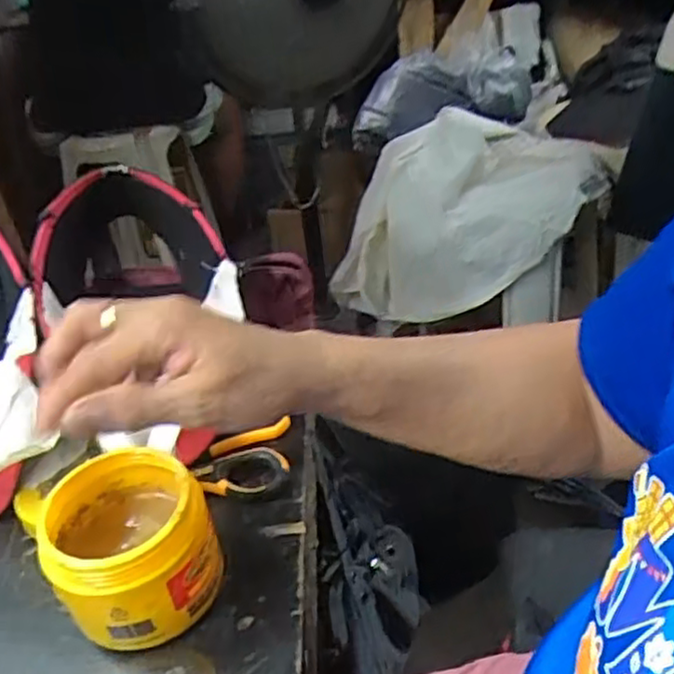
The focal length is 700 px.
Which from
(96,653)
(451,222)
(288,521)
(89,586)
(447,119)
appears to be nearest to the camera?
(89,586)

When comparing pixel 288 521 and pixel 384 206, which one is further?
pixel 384 206

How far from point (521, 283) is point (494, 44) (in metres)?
0.66

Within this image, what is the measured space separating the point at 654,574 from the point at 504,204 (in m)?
0.90

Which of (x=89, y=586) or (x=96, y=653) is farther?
(x=96, y=653)

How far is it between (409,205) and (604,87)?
0.63 meters

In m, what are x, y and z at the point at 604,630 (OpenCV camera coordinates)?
(0.100, 0.110, 0.262)

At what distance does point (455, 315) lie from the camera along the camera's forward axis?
116.0cm

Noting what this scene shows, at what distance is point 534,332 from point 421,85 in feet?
3.64

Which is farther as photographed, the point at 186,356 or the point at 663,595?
the point at 186,356

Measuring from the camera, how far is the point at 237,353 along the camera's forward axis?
0.34 meters

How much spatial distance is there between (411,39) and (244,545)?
128.2 cm

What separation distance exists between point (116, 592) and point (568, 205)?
905 mm

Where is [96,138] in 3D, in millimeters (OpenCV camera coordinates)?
(-580, -479, 1695)

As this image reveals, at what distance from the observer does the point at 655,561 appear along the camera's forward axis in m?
0.24

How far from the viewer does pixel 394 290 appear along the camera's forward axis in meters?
1.13

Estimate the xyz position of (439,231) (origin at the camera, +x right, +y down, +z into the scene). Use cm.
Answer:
(16.0, -16.5, 109.7)

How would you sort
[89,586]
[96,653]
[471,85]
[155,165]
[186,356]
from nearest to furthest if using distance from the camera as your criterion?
[186,356] → [89,586] → [96,653] → [471,85] → [155,165]

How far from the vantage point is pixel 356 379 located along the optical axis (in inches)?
14.27

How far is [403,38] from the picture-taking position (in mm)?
1458

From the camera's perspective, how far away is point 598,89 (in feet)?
4.73

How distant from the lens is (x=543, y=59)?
1702 millimetres

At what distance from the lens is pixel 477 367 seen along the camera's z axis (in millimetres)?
398
